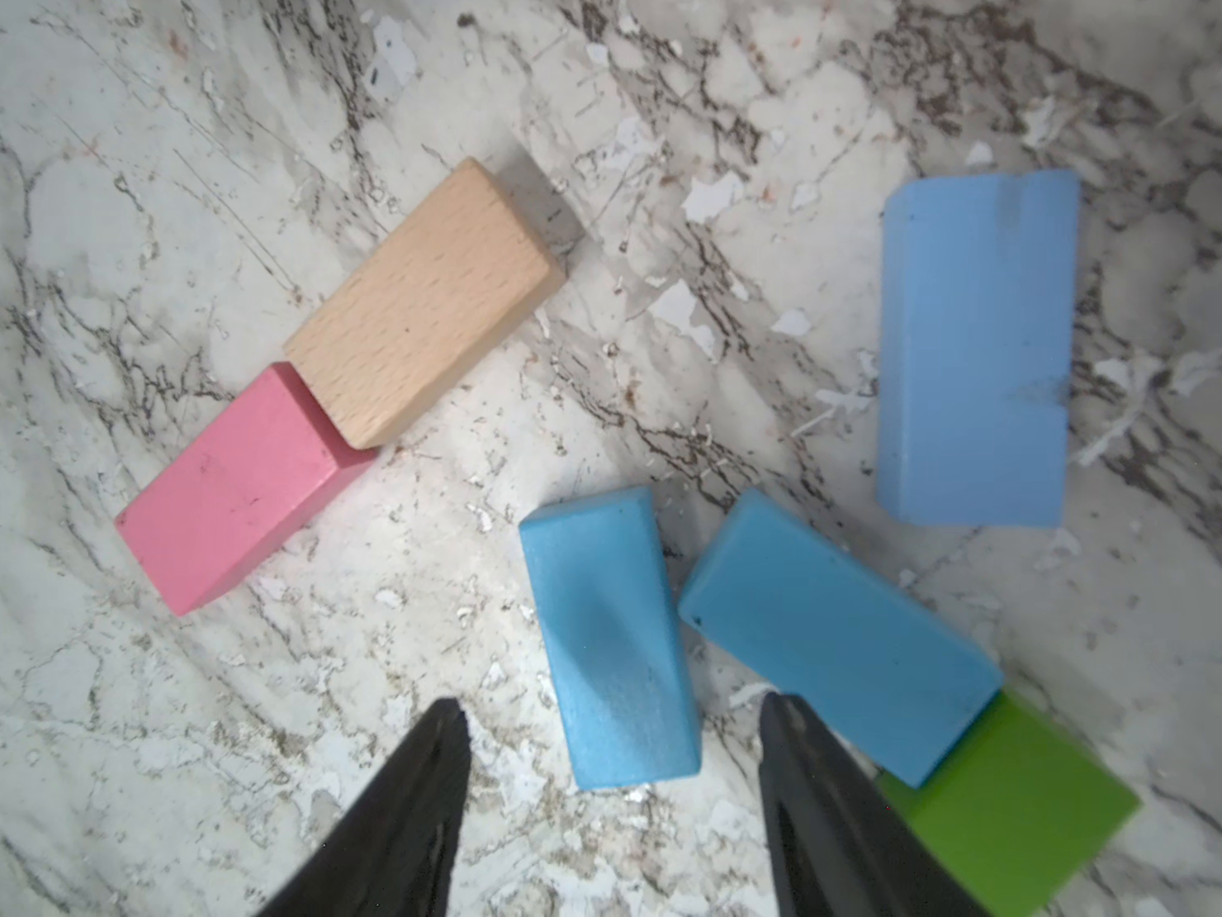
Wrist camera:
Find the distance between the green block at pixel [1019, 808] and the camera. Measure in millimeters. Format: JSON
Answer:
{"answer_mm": 108}
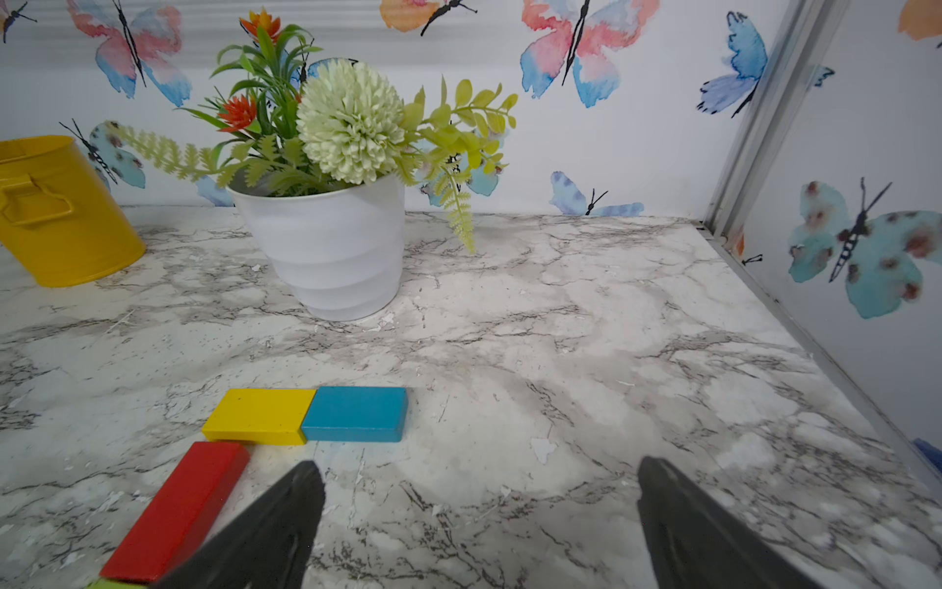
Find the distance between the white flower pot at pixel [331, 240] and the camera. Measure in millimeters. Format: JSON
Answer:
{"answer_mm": 231}
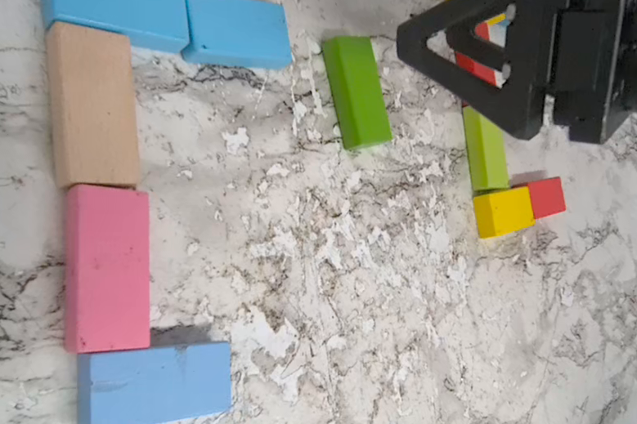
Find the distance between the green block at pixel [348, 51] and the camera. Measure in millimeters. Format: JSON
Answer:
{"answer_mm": 322}
